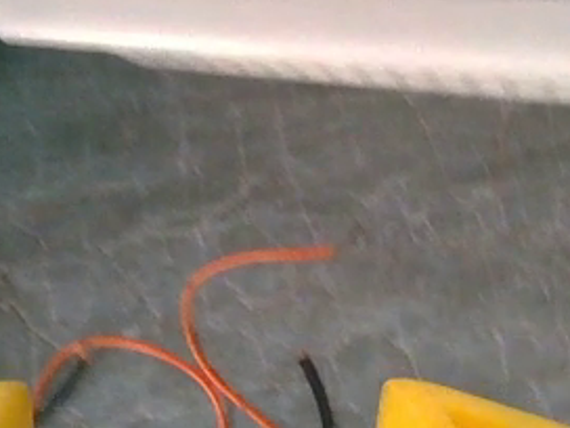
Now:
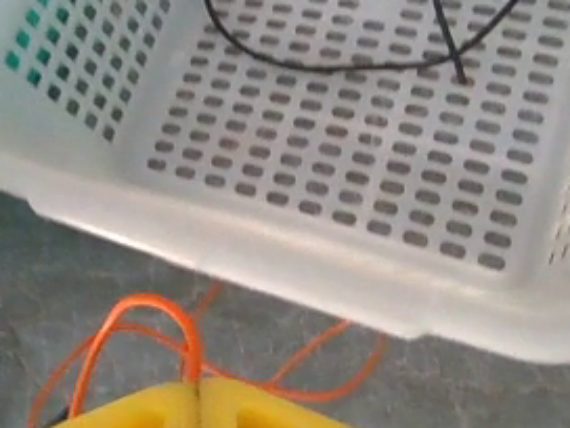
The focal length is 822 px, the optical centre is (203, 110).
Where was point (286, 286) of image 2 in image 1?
[404, 46]
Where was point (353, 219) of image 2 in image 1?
hidden
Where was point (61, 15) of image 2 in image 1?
out of view
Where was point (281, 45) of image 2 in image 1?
out of view
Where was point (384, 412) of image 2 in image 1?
[541, 299]
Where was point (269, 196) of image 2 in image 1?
hidden
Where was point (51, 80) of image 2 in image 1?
out of view
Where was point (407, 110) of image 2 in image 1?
out of view
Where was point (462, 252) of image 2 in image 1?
out of view
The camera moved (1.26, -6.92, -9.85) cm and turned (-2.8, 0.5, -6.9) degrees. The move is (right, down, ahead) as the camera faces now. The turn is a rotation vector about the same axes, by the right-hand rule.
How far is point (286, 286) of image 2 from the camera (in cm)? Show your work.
In image 1: (404, 46)
Lens distortion: small
Corrected for the turn = (404, 46) rotated by (2.8, -0.5, 6.9) degrees = (406, 30)
Disparity in y = 30 - 286 = -256 px
Pixels from centre = 30 - 110 = -80 px
Depth = (focal length · move down - pixels from centre · move ahead) / disparity = (822 · (-6.92) - (-80) · (-9.85)) / (-256) = (-5688.24 - 788) / (-256) = -6476.24 / (-256) = 25.3 cm
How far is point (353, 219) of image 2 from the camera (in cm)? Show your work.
In image 1: hidden, so can't triangulate
Depth by eye ≈ 36.0 cm
